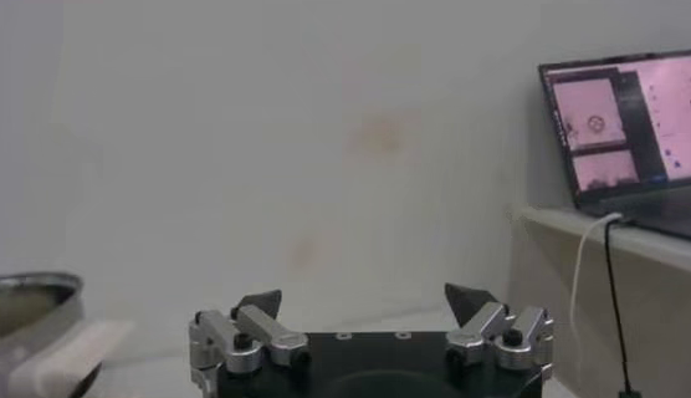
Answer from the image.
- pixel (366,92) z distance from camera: 0.675 metres.
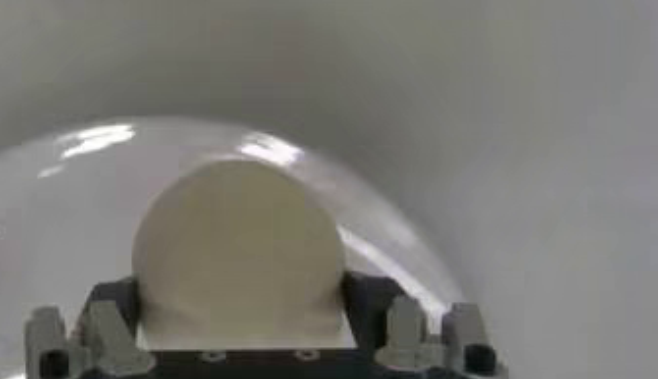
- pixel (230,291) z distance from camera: 0.207 metres.
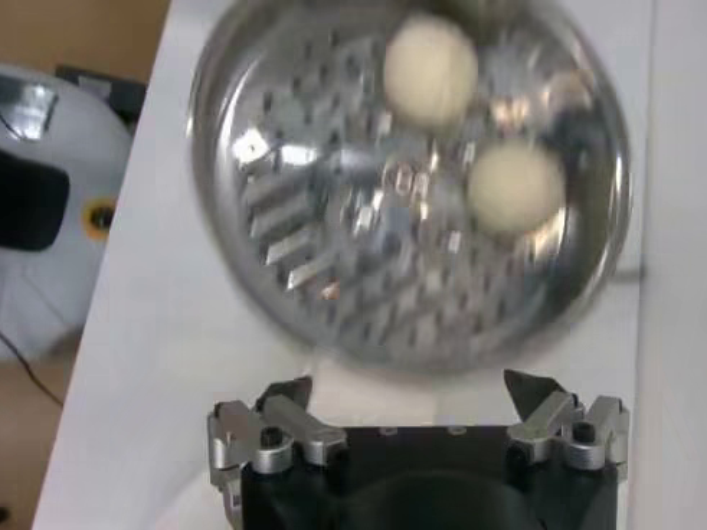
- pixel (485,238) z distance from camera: 0.379 metres.
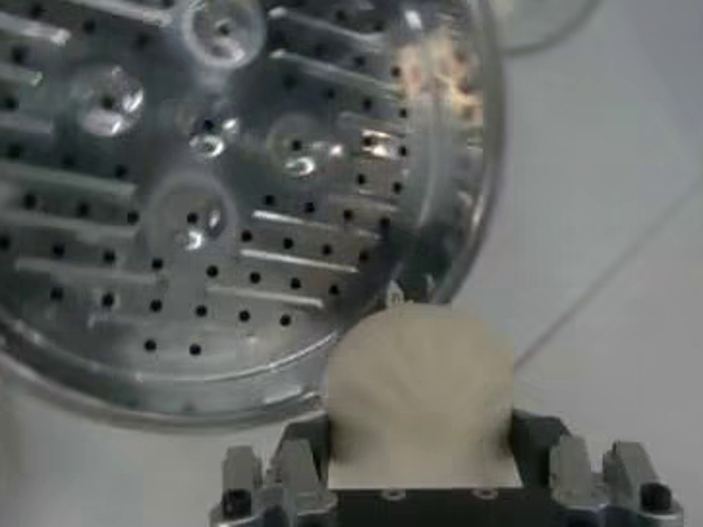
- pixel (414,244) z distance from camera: 0.388 metres.
